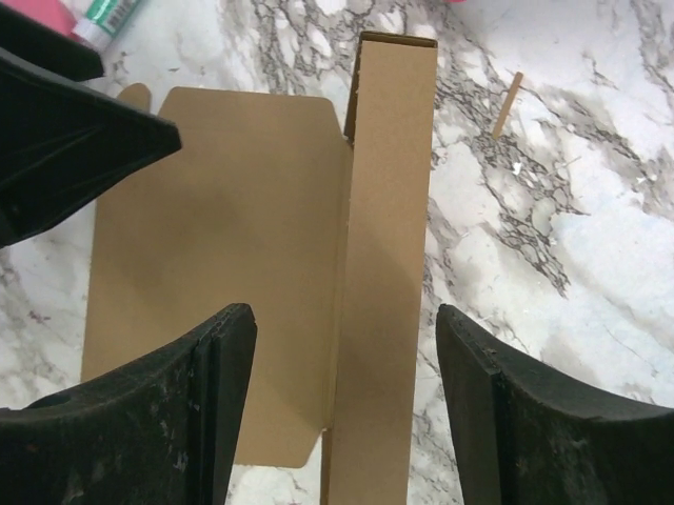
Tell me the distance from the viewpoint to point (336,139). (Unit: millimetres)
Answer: 308 millimetres
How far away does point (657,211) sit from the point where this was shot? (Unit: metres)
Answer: 0.300 metres
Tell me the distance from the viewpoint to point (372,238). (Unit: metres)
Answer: 0.170 metres
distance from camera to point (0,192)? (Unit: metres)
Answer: 0.164 metres
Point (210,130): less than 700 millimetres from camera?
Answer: yes
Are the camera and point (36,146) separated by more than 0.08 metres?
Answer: yes
